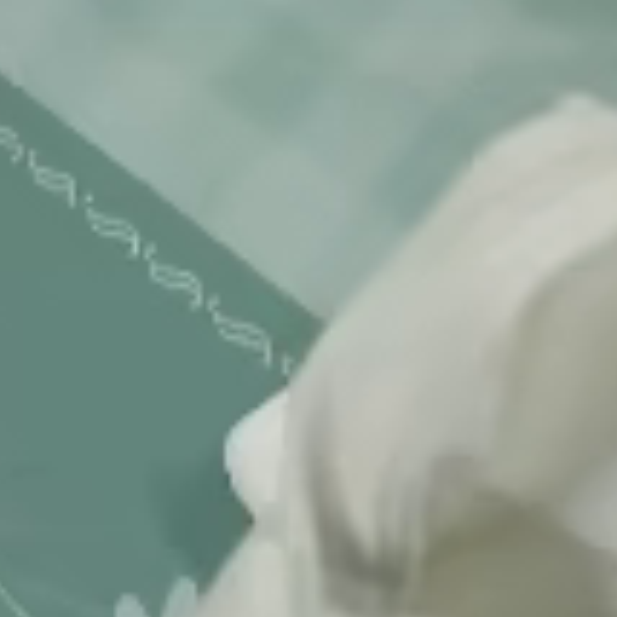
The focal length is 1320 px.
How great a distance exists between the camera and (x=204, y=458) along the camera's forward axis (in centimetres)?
41.2

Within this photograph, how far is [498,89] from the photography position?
1.399 feet

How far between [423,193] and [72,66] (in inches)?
6.28

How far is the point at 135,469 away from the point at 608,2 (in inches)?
8.21

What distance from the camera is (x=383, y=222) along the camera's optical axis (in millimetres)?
424

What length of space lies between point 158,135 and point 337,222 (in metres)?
0.084

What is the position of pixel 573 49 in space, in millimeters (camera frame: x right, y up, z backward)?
(82, 80, -421)

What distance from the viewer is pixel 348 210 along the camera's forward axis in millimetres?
431

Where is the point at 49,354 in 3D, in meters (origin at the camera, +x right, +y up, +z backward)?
(-0.089, -0.016, -0.453)

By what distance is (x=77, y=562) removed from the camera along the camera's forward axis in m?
0.415

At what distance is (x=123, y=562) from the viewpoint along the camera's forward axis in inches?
16.08

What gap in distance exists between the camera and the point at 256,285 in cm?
43.2

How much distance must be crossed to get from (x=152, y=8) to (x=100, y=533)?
20.1cm

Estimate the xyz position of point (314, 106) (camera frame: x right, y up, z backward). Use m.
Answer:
(0.002, 0.068, -0.454)

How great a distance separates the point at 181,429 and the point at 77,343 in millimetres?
55

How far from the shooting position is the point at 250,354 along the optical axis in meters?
0.421

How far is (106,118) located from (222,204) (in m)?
0.066

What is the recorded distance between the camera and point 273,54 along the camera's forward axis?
470 mm
